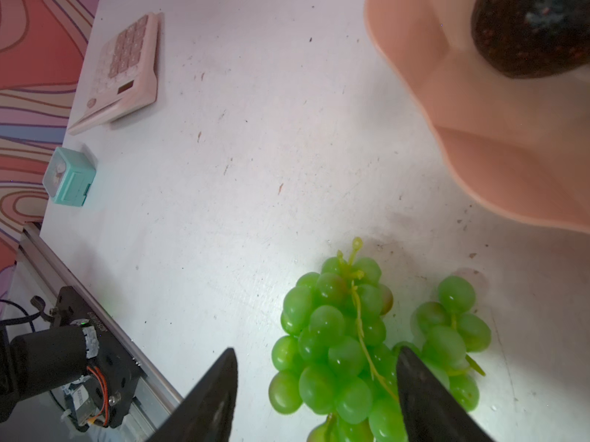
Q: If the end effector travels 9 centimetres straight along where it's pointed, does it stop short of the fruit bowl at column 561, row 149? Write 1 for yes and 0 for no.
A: 0
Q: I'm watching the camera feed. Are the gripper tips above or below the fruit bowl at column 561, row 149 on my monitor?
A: Below.
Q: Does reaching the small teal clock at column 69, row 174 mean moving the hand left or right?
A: Left.
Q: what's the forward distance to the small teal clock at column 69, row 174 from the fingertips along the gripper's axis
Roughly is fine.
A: 27 centimetres.
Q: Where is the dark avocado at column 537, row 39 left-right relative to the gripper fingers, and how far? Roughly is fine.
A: Right: 9 centimetres.
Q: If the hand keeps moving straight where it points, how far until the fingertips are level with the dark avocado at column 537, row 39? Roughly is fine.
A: 6 centimetres.
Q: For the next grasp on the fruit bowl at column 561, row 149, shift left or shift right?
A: Right.
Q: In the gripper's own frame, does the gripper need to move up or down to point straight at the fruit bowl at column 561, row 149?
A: Up.
